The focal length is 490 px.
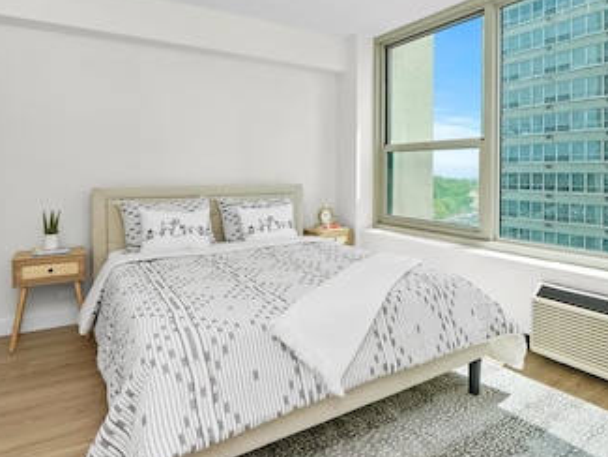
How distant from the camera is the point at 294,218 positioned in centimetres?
438

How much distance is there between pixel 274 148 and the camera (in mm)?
4400

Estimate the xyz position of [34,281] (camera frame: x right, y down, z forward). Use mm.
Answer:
(-1619, 295, 3317)

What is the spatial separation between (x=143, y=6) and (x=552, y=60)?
291 centimetres

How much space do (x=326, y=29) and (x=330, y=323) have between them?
3.04m

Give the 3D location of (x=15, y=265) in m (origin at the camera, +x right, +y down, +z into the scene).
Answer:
(-1.72, 0.19, 3.28)

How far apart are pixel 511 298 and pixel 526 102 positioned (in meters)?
1.33

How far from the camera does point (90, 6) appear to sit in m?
3.40

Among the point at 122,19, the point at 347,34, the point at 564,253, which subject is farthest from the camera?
the point at 347,34

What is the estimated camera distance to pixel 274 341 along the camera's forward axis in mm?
1952

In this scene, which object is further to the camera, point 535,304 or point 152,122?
point 152,122

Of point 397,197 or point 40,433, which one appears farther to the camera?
point 397,197

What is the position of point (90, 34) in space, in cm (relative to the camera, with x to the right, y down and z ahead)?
(-149, -139, 355)

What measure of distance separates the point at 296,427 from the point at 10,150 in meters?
2.74

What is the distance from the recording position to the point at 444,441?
2173mm

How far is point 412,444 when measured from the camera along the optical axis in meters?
2.17

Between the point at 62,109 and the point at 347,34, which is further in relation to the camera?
the point at 347,34

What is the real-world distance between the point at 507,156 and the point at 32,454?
3112mm

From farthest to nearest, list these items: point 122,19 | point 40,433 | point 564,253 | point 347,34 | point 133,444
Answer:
point 347,34, point 122,19, point 564,253, point 40,433, point 133,444

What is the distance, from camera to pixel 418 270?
2536mm

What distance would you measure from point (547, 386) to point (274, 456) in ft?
4.80

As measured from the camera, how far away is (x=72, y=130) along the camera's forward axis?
363cm

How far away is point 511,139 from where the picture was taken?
3.30m
